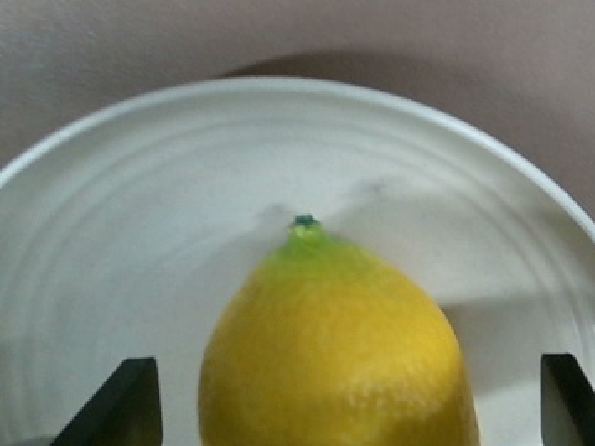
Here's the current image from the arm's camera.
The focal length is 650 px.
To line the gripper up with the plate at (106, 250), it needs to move 68 mm left.
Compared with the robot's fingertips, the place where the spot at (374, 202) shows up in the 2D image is higher.
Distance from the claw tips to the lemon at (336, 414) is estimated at 39 mm.
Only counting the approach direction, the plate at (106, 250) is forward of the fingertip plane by 16 mm.
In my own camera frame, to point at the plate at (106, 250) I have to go up.
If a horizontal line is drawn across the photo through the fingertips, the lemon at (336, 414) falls below it.
